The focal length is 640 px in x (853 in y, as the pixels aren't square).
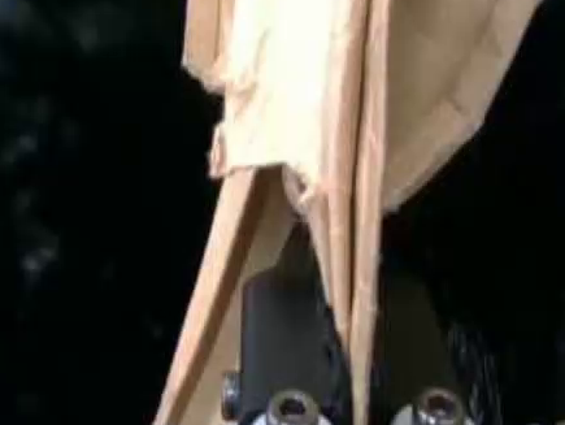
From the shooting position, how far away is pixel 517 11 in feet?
0.444

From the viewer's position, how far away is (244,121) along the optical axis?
12.8 cm

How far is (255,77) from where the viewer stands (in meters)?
0.128

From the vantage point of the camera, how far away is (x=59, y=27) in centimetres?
24.0
